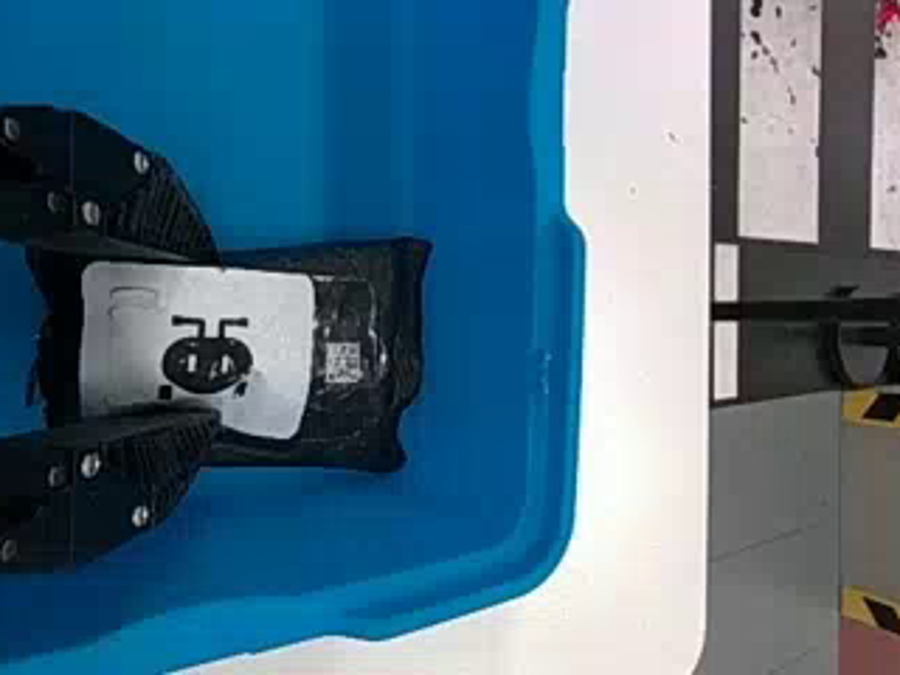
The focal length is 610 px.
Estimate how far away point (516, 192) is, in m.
0.206
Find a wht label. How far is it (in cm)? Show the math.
Position in the image: (198, 330)
Opposite edges: (84, 340), (311, 358)
Size in pixels = sqrt((311 - 84)^2 + (358 - 340)^2) = 228 px
Physical size ≈ 6.7 cm
Depth = focal length * physical size / size in pixels = 610 * 6.7 / 228 = 17.9 cm
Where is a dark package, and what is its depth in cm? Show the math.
Position in the image: (277, 338)
Opposite edges: (37, 372), (419, 354)
Size in pixels = sqrt((419 - 37)^2 + (372 - 354)^2) = 382 px
Physical size ≈ 12.3 cm
Depth = focal length * physical size / size in pixels = 610 * 12.3 / 382 = 19.6 cm
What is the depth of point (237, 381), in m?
0.189
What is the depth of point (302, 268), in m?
0.205
